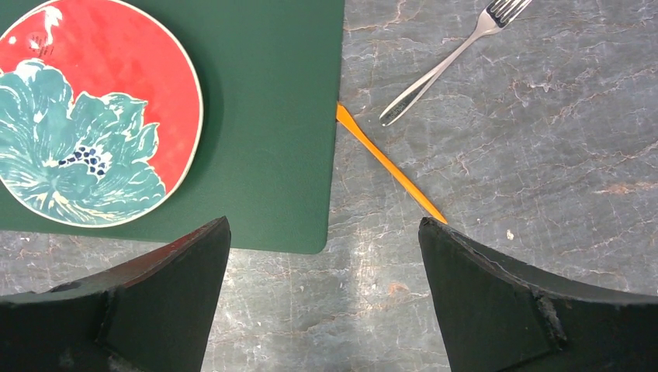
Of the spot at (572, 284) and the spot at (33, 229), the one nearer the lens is the spot at (572, 284).
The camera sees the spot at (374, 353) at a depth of 0.340 m.
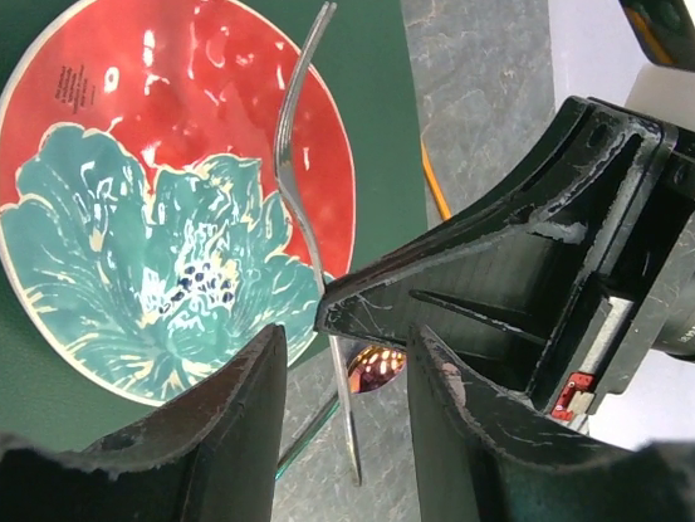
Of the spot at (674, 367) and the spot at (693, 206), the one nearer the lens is the spot at (693, 206).
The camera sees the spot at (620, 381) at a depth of 0.176 m.
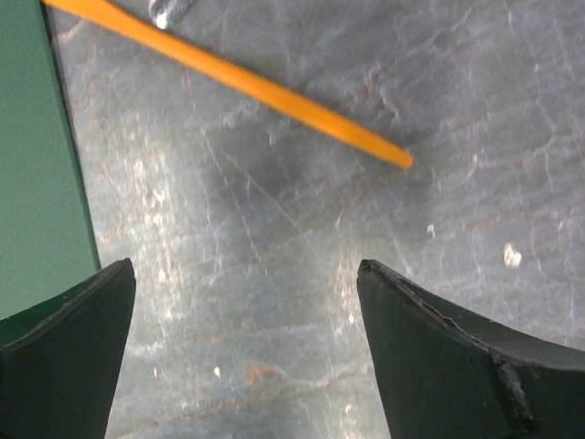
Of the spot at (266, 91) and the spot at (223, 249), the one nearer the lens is the spot at (266, 91).
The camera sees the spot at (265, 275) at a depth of 0.197 m.
